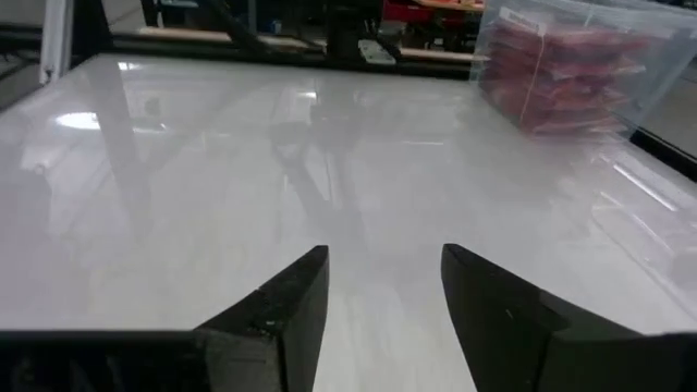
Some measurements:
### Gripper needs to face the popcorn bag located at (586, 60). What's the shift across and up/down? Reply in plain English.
The planar move that aligns the end effector with the popcorn bag located at (586, 60) is 24.3 cm right and 6.2 cm up.

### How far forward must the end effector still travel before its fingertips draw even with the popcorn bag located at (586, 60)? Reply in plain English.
Projected onto the approach axis, the distance from the fingertips to the popcorn bag located at (586, 60) comes to 30.7 cm.

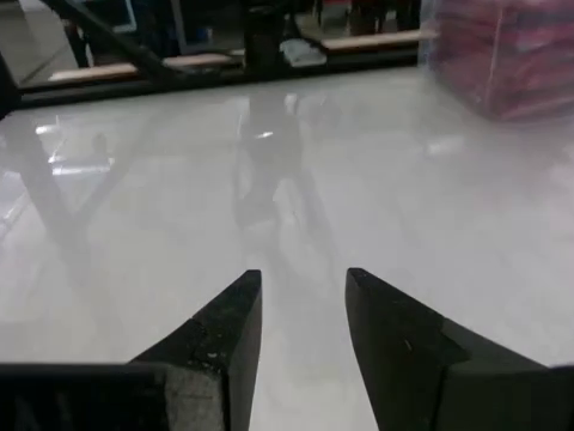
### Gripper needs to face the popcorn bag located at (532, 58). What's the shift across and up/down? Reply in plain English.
The planar move that aligns the end effector with the popcorn bag located at (532, 58) is 22.5 cm right and 6.8 cm up.

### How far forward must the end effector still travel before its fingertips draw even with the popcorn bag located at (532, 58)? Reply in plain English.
Projected onto the approach axis, the distance from the fingertips to the popcorn bag located at (532, 58) comes to 27.0 cm.

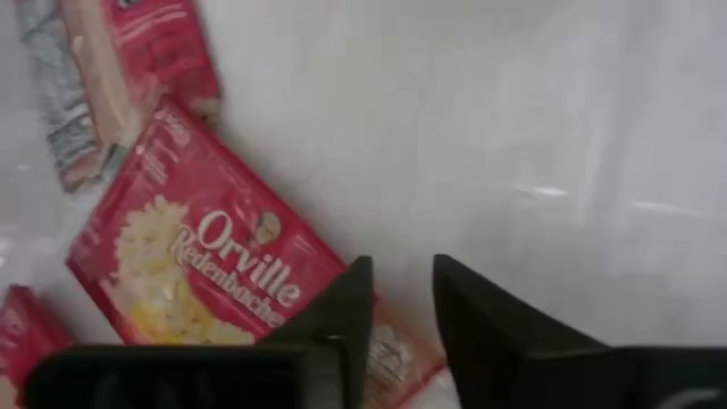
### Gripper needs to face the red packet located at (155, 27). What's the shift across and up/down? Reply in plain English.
The planar move that aligns the end effector with the red packet located at (155, 27) is 11.4 cm left and 7.5 cm up.

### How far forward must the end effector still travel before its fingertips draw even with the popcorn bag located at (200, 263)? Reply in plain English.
Projected onto the approach axis, the distance from the fingertips to the popcorn bag located at (200, 263) comes to 3.4 cm.

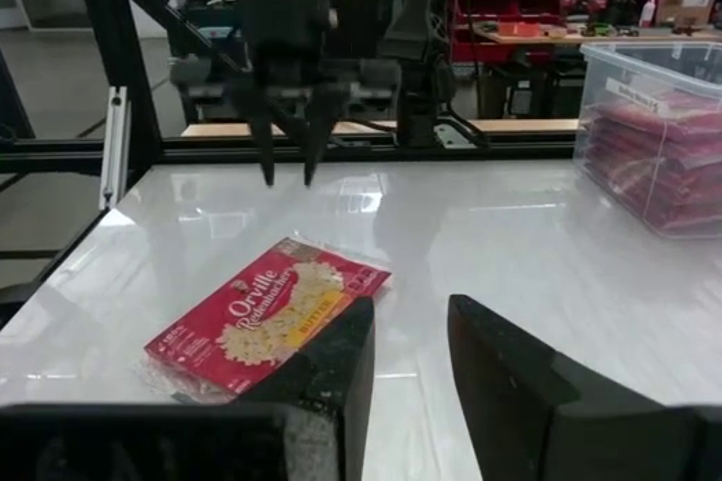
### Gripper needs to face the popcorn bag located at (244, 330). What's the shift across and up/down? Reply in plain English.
The planar move that aligns the end effector with the popcorn bag located at (244, 330) is 9.3 cm left and 11.0 cm down.

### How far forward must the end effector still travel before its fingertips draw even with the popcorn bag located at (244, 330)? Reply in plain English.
Projected onto the approach axis, the distance from the fingertips to the popcorn bag located at (244, 330) comes to 16.2 cm.

